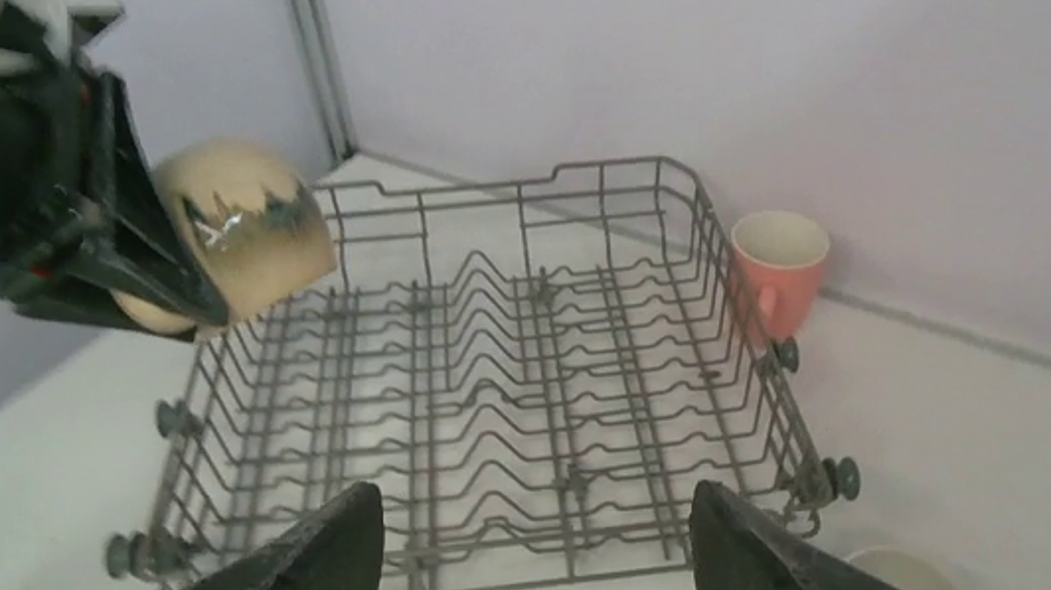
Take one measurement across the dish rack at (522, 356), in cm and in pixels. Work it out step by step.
True size ≈ 48.1 cm
Opposite edges: (156, 411), (796, 360)
Size in the image = sqrt((796 - 156)^2 + (411 - 360)^2) = 642 px
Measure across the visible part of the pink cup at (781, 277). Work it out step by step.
True size ≈ 7.0 cm
Opposite edges: (739, 277), (822, 277)
Size in the image = 822 - 739 = 83 px
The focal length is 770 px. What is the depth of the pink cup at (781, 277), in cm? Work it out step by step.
Distance from the camera = focal length * true size / size in the image = 770 * 7.0 / 83 = 64.9 cm
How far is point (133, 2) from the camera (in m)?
0.741
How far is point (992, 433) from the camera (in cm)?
63.6
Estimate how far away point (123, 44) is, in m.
0.747
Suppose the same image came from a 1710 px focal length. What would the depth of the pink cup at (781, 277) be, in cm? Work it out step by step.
Distance from the camera = focal length * true size / size in the image = 1710 * 7.0 / 83 = 144.2 cm
